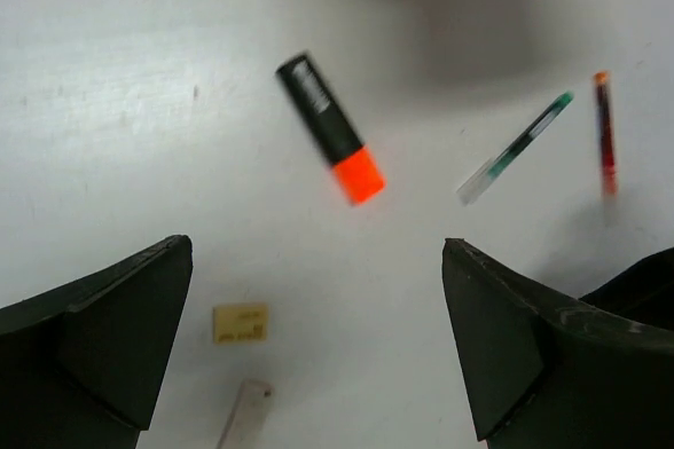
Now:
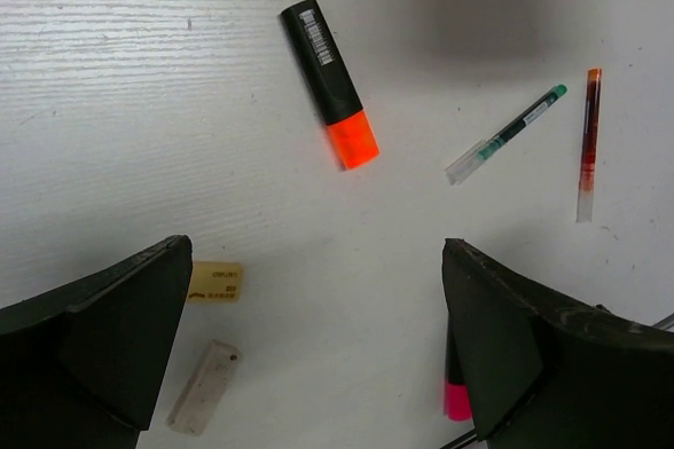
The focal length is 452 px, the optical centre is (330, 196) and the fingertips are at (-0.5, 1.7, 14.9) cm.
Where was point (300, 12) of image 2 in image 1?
[293, 67]
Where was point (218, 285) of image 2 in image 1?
[245, 325]
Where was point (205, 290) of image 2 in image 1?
[234, 331]
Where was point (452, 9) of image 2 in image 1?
[442, 41]
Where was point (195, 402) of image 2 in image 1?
[235, 441]
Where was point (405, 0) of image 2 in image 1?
[394, 40]
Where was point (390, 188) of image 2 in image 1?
[402, 216]
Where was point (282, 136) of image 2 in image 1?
[291, 181]
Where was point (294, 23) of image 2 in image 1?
[289, 78]
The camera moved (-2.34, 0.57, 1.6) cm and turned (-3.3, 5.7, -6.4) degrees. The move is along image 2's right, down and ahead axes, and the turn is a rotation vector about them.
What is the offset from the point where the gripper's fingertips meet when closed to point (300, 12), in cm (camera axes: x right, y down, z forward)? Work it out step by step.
Match in image 1: (293, 67)
Lens distortion: small
Corrected for the turn = (293, 67) rotated by (3.3, -5.7, 6.4) degrees = (263, 31)
Disparity in x = 263 − 300 = -37 px
Pixels from centre = 263 − 330 = -67 px
Depth = (focal length × move right − pixels from centre × move ahead) / disparity = (452 × (-2.34) − (-67) × 1.6) / (-37) = (-1057.68 − (-107.2)) / (-37) = -950.48 / (-37) = 25.7 cm
Right of the camera = (x − centre x) × depth / focal length = (300 − 330) × 25.7 / 452 = -1.7 cm
Down from the camera = (y − centre y) × depth / focal length = (12 − 196) × 25.7 / 452 = -10.5 cm
From the fingertips = (right, down, depth) − fingertips = (-1.7, -10.5, 25.7) − (-0.5, 1.7, 14.9) = (-1.2, -12.2, 10.8) cm
If I closed now, would that point be between the fingertips? no
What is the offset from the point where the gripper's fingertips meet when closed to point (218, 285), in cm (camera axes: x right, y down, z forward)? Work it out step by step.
Match in image 1: (245, 325)
Lens distortion: small
Corrected for the turn = (245, 325) rotated by (3.3, -5.7, 6.4) degrees = (186, 287)
Disparity in x = 186 − 218 = -32 px
Pixels from centre = 186 − 330 = -144 px
Depth = (focal length × move right − pixels from centre × move ahead) / disparity = (452 × (-2.34) − (-144) × 1.6) / (-32) = (-1057.68 − (-230.4)) / (-32) = -827.28 / (-32) = 25.9 cm
Right of the camera = (x − centre x) × depth / focal length = (218 − 330) × 25.9 / 452 = -6.4 cm
Down from the camera = (y − centre y) × depth / focal length = (285 − 196) × 25.9 / 452 = 5.1 cm
From the fingertips = (right, down, depth) − fingertips = (-6.4, 5.1, 25.9) − (-0.5, 1.7, 14.9) = (-5.9, 3.4, 11.0) cm
If I closed now, would that point be between the fingertips? no
